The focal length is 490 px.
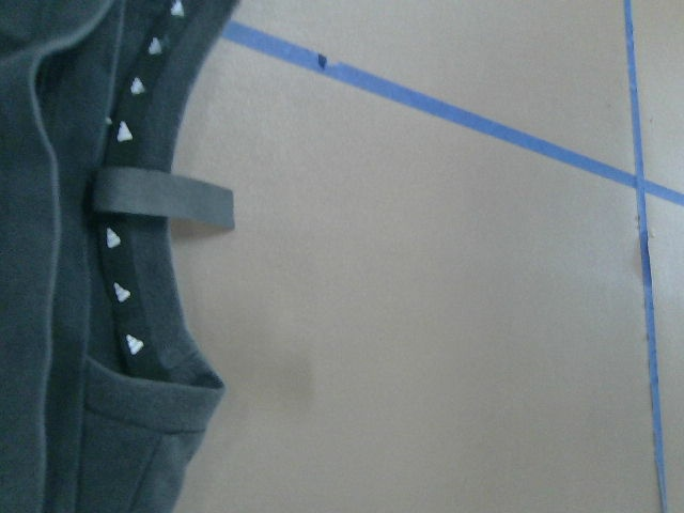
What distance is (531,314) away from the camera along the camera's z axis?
0.28 m

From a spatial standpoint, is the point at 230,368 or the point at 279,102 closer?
the point at 230,368

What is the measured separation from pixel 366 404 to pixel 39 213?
149 millimetres

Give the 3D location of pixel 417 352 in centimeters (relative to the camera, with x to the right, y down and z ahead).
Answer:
(3.6, 4.7, 24.0)

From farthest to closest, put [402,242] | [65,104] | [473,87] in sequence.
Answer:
[473,87] > [402,242] > [65,104]

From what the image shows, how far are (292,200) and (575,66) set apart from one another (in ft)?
0.82

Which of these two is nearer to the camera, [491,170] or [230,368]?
[230,368]

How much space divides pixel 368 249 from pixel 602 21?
0.953ft

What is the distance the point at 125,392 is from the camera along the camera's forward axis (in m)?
0.16

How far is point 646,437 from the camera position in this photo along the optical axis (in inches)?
12.72

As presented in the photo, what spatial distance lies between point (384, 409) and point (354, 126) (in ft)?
0.44

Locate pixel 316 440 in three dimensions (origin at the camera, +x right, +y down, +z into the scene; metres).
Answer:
(-0.011, 0.078, 0.207)

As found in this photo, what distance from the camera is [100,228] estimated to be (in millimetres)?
172

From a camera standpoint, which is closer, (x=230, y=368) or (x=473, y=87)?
(x=230, y=368)

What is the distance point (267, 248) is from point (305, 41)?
0.337ft

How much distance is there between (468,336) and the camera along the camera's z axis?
0.26 meters

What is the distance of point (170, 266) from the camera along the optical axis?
180 mm

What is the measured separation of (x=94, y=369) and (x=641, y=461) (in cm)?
32.9

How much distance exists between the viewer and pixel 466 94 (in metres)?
0.29

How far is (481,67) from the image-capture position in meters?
0.30

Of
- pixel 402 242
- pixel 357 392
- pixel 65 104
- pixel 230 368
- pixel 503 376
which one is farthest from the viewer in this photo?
pixel 503 376

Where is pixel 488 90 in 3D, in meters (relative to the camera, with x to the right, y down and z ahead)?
(0.087, -0.099, 0.296)

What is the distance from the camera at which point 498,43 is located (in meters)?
0.31
